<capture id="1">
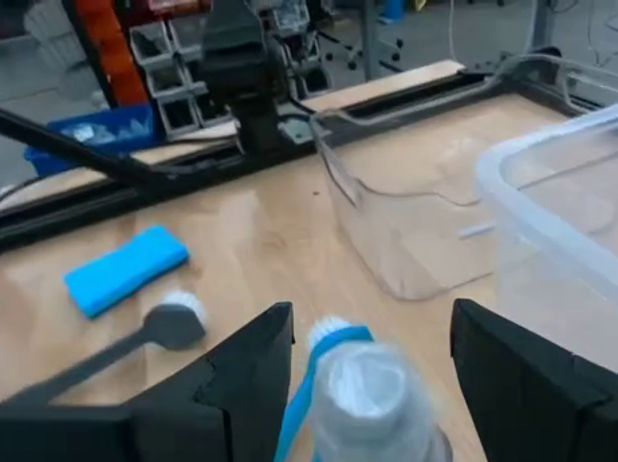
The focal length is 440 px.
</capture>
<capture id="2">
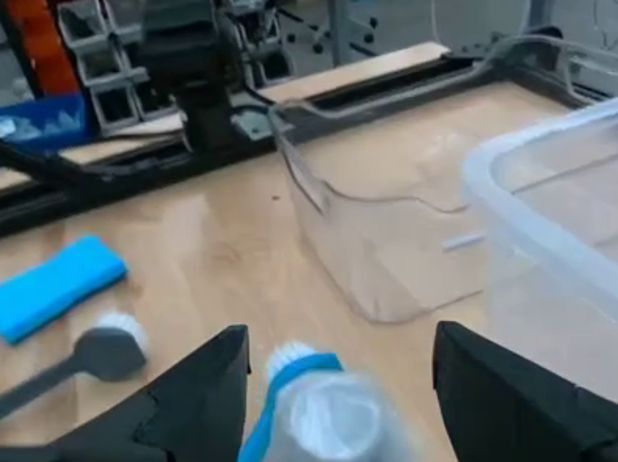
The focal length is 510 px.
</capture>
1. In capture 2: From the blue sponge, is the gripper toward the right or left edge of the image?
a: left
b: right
b: right
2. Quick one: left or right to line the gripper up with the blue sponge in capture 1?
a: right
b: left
b: left
